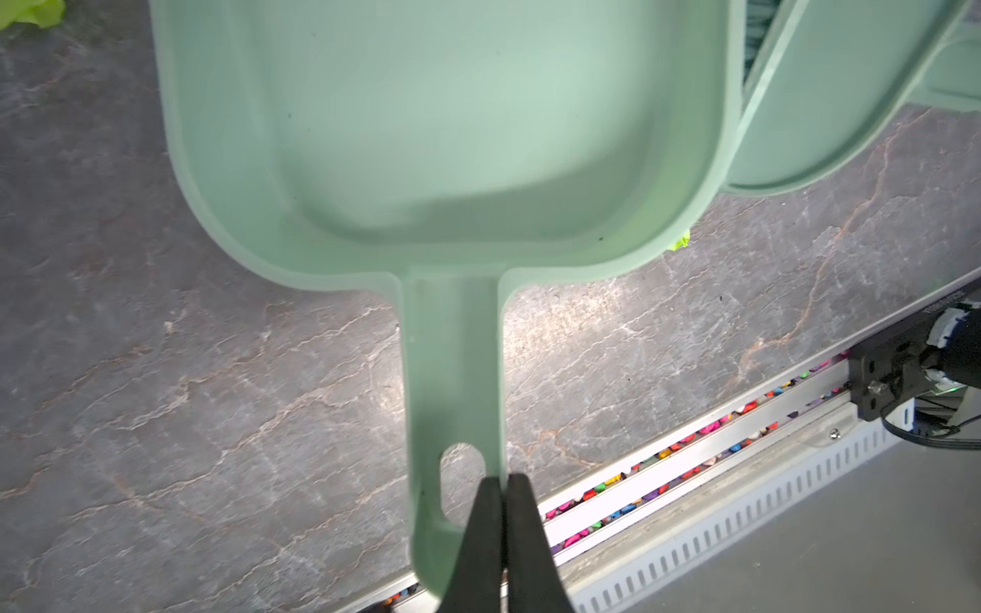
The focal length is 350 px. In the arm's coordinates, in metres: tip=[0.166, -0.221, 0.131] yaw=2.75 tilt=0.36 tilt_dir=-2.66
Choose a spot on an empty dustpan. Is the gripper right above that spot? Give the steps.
Empty dustpan: at (451, 133)
Where the gripper would land: (445, 352)
Gap right in the picture ~ -0.003 m
Gap up in the picture ~ 0.098 m
Picture right, in the arm's axes = (cos(yaw), sin(yaw)) = (cos(2.75), sin(2.75)) = (-0.924, 0.382)
Picture up, in the arm's axes = (-sin(yaw), cos(yaw)) = (-0.382, -0.924)
Move = gap right * picture right + gap up * picture up = -0.003 * (-0.924, 0.382) + 0.098 * (-0.382, -0.924) = (-0.035, -0.092) m
Target = tip + move = (0.166, -0.221) + (-0.035, -0.092) = (0.131, -0.313) m
Length of the move = sqrt((-0.035)**2 + (-0.092)**2) = 0.098 m
Lined up (within 0.02 m)? 0.098 >= 0.02, so no
